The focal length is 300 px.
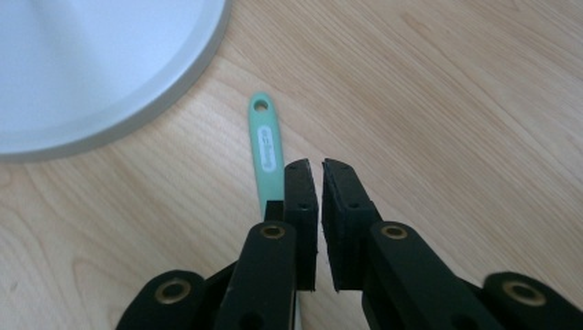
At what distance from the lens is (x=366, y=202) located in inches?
3.05

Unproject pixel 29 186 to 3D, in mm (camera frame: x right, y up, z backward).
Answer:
(-129, -11, -146)

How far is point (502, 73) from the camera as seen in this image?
0.177 metres

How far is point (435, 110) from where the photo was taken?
0.551ft

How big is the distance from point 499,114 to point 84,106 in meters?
0.225

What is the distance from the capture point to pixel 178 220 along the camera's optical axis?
14.5 cm

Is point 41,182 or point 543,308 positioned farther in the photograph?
point 41,182

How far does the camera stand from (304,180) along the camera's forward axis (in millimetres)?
90

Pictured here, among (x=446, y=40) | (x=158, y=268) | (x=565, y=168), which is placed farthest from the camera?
(x=446, y=40)

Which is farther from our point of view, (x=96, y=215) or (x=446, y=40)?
(x=446, y=40)

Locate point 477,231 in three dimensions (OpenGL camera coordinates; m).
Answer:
(0.094, -0.034, -0.149)

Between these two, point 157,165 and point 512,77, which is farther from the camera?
point 512,77

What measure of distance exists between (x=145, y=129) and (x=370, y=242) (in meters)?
0.136

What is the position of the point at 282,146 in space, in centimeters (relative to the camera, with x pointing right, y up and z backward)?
(-0.4, 1.0, -15.8)

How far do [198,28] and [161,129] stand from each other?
60 mm

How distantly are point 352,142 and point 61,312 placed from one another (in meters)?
0.158

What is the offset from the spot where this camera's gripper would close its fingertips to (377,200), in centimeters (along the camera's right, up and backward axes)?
(3.5, -1.1, -3.9)

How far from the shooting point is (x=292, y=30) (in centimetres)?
18.1

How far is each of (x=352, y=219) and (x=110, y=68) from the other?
0.154 metres

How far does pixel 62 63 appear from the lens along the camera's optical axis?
15.8 centimetres

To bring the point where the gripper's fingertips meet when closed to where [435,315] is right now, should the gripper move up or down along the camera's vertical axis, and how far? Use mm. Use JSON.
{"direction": "down", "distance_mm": 17}

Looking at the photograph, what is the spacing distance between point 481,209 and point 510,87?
7.9cm

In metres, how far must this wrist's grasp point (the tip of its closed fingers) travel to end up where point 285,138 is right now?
0.053

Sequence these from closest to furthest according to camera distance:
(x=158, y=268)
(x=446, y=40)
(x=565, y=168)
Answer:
1. (x=158, y=268)
2. (x=565, y=168)
3. (x=446, y=40)

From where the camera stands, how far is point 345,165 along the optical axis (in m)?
0.098

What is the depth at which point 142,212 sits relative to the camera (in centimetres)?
14.5

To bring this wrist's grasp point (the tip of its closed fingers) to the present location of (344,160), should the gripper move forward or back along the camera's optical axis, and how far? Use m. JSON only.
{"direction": "forward", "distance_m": 0.045}
